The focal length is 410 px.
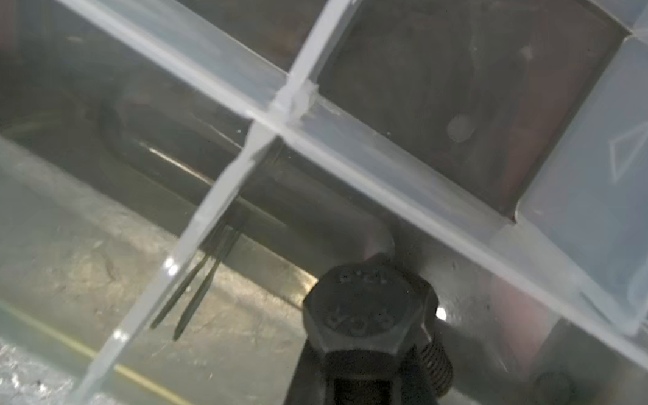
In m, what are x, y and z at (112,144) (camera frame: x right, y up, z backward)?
(-0.063, 0.017, -0.129)

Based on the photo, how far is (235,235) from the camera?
13.5 centimetres

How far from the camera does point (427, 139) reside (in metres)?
0.122

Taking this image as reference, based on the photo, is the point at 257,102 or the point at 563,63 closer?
the point at 257,102

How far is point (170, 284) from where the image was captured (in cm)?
7.9

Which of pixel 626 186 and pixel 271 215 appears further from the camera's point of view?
pixel 271 215

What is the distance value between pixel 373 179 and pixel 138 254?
0.099m

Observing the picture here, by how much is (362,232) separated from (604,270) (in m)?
0.067

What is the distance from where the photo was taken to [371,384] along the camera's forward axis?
81mm

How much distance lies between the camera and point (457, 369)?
144mm

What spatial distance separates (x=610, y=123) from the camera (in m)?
0.099

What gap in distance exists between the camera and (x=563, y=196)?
105 mm

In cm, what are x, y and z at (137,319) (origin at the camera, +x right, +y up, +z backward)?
(-3.2, -1.8, -8.0)

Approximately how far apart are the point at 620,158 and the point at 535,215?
0.092 feet

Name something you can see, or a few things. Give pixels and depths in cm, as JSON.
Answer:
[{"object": "divider", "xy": [193, 232], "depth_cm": 7.3}]

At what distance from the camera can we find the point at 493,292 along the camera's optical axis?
13.5 cm

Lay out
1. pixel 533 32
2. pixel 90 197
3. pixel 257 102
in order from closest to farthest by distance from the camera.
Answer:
pixel 257 102 < pixel 533 32 < pixel 90 197

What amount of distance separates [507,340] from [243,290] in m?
0.089
